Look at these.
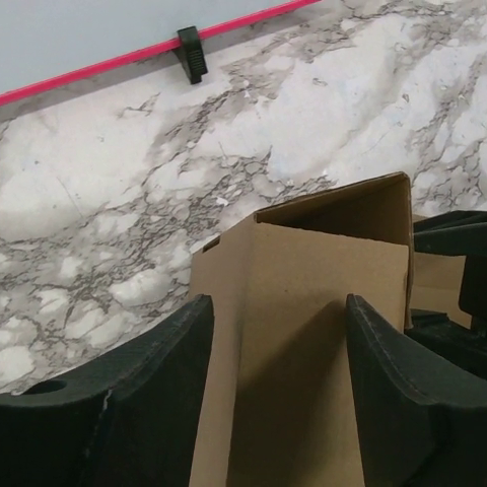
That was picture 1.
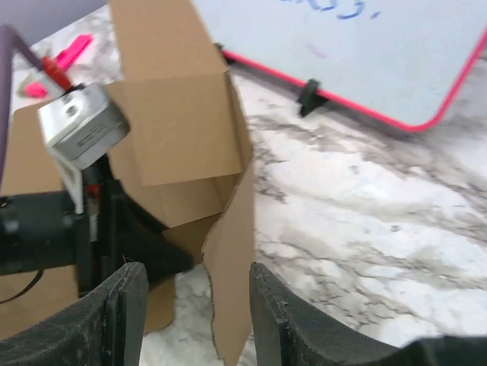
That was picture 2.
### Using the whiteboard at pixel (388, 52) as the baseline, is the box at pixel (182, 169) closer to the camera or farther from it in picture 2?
closer

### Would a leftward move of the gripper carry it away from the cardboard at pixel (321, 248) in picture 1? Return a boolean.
True

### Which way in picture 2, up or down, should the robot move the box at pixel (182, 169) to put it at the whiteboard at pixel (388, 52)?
up

